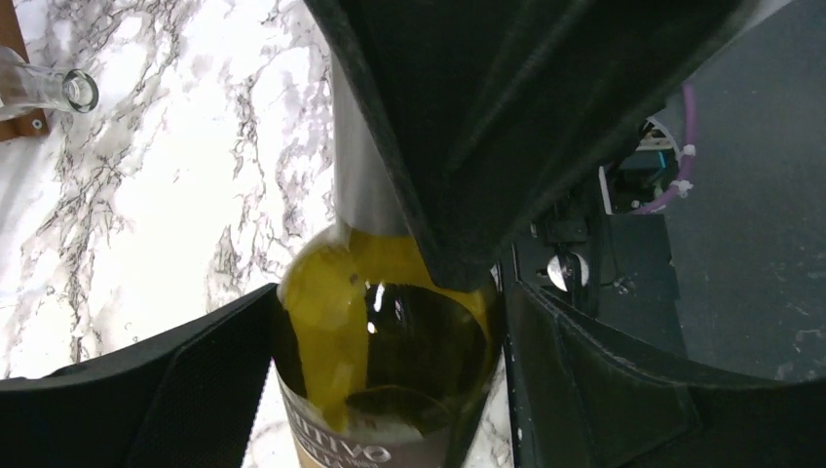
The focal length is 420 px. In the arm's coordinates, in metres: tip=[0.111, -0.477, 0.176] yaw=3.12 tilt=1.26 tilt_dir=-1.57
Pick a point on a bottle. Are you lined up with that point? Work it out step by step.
Bottle: at (388, 340)
Going straight down, the gripper lands at: (396, 292)
Gap right in the image ≈ 0.001 m
Gap up in the image ≈ -0.022 m
Image right, in the arm's axes = (cos(yaw), sin(yaw)) = (cos(3.12), sin(3.12)) = (-1.000, 0.022)
Image up, in the arm's axes = (-sin(yaw), cos(yaw)) = (-0.022, -1.000)
Move = gap right · image right + gap up · image up = 0.001 · (-1.000, 0.022) + (-0.022) · (-0.022, -1.000) = (-0.001, 0.022) m
Goal = tip + move = (0.111, -0.477) + (-0.001, 0.022) = (0.110, -0.455) m
Distance to move = √((-0.001)² + 0.022²) = 0.022 m
Lined up (within 0.02 m)? 0.022 ≥ 0.02, so no
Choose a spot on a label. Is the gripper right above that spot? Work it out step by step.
Label: at (328, 448)
Going straight down, the gripper lands at: (396, 292)
Gap right in the image ≈ -0.018 m
Gap up in the image ≈ -0.049 m
Image right, in the arm's axes = (cos(yaw), sin(yaw)) = (cos(3.12), sin(3.12)) = (-1.000, 0.022)
Image up, in the arm's axes = (-sin(yaw), cos(yaw)) = (-0.022, -1.000)
Move = gap right · image right + gap up · image up = -0.018 · (-1.000, 0.022) + (-0.049) · (-0.022, -1.000) = (0.019, 0.049) m
Goal = tip + move = (0.111, -0.477) + (0.019, 0.049) = (0.130, -0.428) m
Distance to move = √(0.019² + 0.049²) = 0.053 m
Lined up (within 0.02 m)? 0.053 ≥ 0.02, so no
